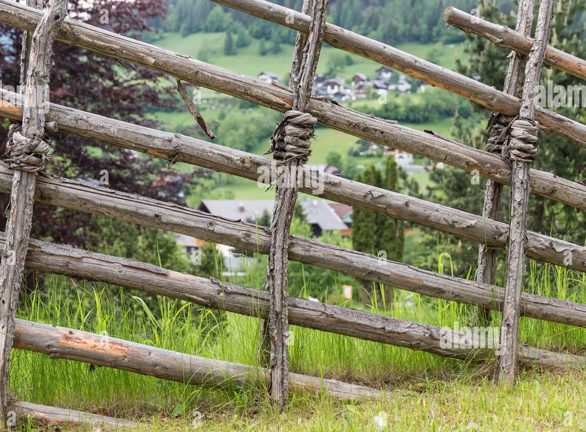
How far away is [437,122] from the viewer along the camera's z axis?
113 ft

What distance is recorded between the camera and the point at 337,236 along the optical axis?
30.8 m

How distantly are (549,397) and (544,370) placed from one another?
601 mm

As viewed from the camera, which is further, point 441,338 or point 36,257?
point 441,338

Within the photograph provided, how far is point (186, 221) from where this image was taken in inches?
118

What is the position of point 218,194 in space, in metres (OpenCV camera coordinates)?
(-4.97, -1.43, 41.84)

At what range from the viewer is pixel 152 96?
684 centimetres

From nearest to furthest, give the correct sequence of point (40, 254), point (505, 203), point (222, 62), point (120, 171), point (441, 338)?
point (40, 254) < point (441, 338) < point (120, 171) < point (505, 203) < point (222, 62)

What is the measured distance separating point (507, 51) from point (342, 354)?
649 centimetres

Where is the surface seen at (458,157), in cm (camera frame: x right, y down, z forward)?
(92, -32, 347)

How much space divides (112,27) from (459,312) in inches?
188

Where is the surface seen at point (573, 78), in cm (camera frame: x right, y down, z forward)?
(376, -183, 839)

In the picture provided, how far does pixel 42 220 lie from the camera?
6.08 m

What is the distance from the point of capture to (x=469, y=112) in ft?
105

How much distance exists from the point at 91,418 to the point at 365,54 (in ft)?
7.21

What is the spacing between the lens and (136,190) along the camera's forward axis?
22.5 ft

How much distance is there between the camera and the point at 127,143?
2953 mm

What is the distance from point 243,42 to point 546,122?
1738 inches

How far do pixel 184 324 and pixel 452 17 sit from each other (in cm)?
220

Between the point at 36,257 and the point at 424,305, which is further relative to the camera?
the point at 424,305

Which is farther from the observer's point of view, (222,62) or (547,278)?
(222,62)

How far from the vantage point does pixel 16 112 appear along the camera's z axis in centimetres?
281

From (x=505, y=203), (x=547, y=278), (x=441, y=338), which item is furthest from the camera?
(x=505, y=203)
